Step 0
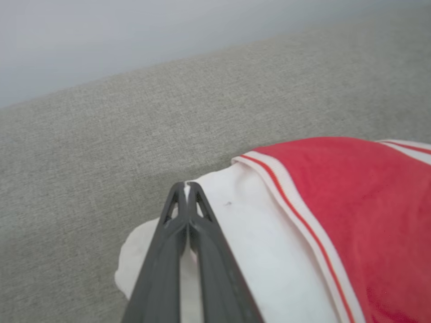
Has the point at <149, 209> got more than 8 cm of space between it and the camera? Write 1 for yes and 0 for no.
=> 1
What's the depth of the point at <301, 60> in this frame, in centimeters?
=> The depth is 25.7 cm.
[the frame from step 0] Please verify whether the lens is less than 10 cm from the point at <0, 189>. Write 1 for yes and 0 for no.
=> 0
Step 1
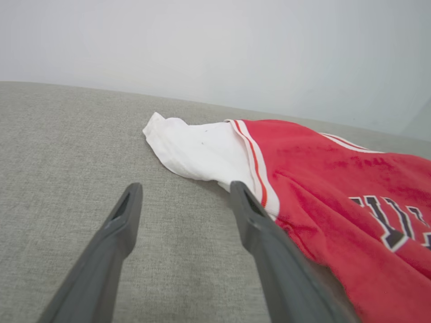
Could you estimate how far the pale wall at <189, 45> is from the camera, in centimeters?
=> I'd estimate 41.9 cm.
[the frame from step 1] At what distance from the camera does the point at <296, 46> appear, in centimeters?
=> The camera is 46.2 cm from the point at <296, 46>.
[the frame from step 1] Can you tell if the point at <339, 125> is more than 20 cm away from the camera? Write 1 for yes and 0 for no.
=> 1
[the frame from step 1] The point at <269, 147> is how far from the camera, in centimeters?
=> That's 23.1 cm.
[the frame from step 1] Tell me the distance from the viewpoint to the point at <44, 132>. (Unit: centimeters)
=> I'd say 22.0 cm.
